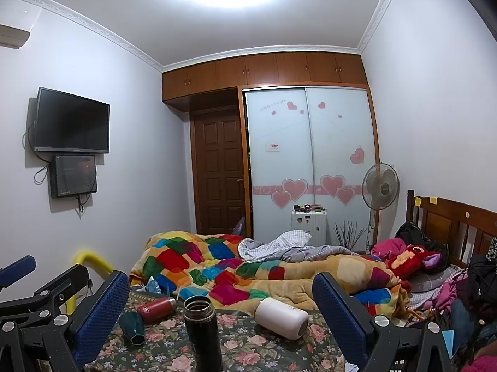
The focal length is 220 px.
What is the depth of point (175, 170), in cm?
293.1
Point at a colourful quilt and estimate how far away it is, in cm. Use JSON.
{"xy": [187, 263], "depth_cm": 110.2}
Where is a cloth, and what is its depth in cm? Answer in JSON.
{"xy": [252, 251], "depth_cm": 129.8}
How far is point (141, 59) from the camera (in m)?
1.96
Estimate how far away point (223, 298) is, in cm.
83.9
